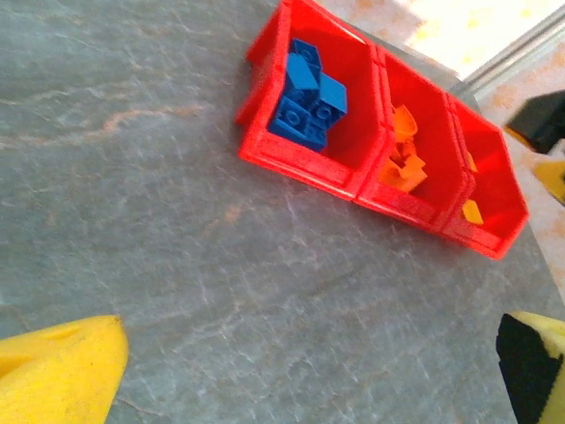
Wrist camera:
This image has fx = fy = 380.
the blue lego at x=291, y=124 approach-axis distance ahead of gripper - 261 mm.
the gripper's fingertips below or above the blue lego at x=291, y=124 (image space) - Below.
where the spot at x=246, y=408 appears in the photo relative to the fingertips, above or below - Below.
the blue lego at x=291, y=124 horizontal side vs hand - Left.
